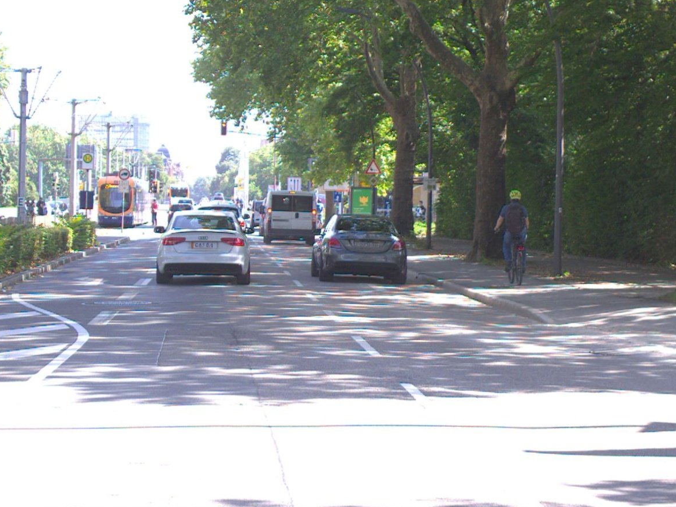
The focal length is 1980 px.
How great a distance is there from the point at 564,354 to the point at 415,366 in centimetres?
270

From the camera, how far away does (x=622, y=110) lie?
50.1 metres

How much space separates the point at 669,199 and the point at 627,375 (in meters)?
29.1

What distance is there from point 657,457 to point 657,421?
220 cm

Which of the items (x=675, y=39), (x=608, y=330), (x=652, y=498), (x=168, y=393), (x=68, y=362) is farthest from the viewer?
(x=675, y=39)

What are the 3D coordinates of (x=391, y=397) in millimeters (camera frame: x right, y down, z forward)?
(437, 1166, 16167)

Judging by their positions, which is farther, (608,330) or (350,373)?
(608,330)

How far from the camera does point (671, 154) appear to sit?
4782 centimetres

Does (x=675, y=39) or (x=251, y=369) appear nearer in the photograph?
(x=251, y=369)

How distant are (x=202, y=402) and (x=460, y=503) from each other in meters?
5.31

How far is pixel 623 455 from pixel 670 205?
35.3 m

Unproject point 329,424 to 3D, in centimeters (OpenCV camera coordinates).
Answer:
(-6, 120, 1408)

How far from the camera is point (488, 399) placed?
1634 centimetres

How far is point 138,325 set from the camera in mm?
25071

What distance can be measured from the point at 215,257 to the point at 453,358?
16551 mm

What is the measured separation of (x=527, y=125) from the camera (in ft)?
214

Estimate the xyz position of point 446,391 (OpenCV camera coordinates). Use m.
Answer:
(0.93, 1.17, 16.95)

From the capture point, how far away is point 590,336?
24.7 m

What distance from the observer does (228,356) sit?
787 inches

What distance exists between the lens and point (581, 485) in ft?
37.4

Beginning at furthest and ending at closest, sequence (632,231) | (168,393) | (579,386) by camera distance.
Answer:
(632,231)
(579,386)
(168,393)

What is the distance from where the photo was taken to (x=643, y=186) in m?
52.5

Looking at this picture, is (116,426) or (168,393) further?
(168,393)
